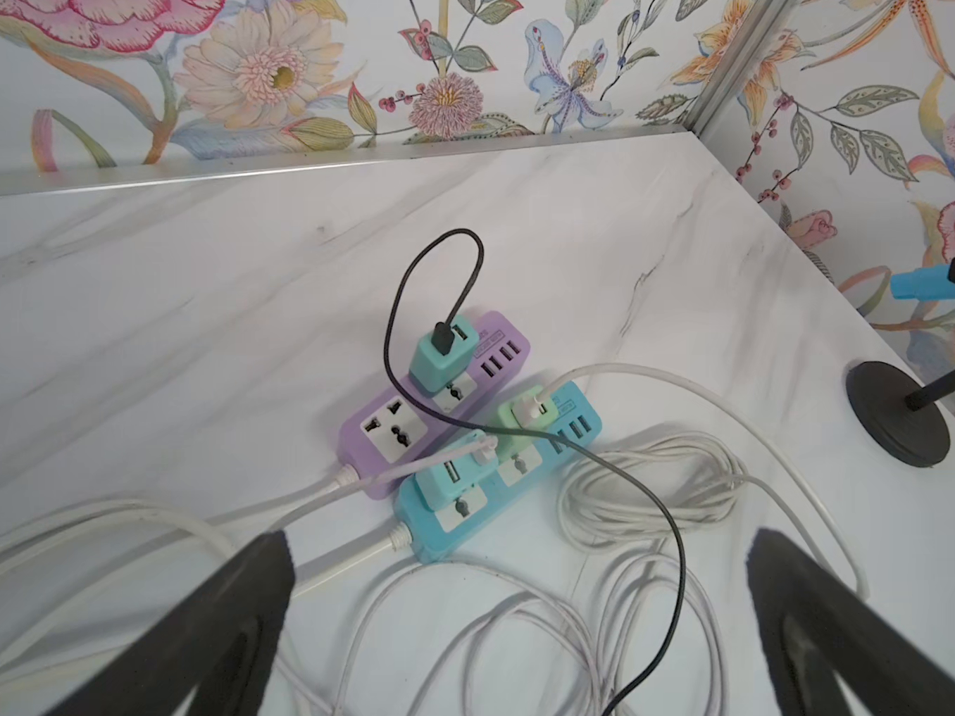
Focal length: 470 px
L/R offset from the gripper to the purple power strip seen at 390,434 = Left by 3.5 inches
lateral gap from the gripper to the teal power strip seen at 441,528 = Left by 2.0 inches
end effector advance needed to reach the teal power strip seen at 441,528 = 5.5 inches
